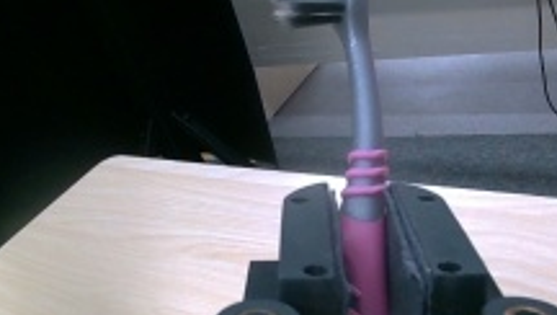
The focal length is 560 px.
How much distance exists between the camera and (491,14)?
1.413 metres

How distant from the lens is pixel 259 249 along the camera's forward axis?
0.451 metres

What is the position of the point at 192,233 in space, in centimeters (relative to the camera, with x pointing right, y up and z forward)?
(-7.6, -6.8, 49.7)

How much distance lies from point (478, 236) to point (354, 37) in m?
0.308

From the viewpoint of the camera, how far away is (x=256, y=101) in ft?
4.891

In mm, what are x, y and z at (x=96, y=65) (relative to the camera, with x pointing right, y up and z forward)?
(-447, 224, 1431)

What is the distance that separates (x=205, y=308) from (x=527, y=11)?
125.4cm

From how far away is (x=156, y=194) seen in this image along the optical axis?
57.3cm

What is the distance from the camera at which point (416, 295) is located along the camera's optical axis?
0.078m

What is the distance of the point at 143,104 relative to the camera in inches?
58.91

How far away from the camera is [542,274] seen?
0.337 m

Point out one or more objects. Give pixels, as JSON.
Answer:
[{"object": "toothbrush", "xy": [357, 264]}]

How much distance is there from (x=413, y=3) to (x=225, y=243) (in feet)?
3.917

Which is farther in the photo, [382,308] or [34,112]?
[34,112]

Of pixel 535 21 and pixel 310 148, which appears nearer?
pixel 535 21

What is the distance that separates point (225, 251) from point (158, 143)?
1155 millimetres

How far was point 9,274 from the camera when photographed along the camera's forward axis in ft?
1.772

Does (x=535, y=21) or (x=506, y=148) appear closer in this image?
(x=535, y=21)
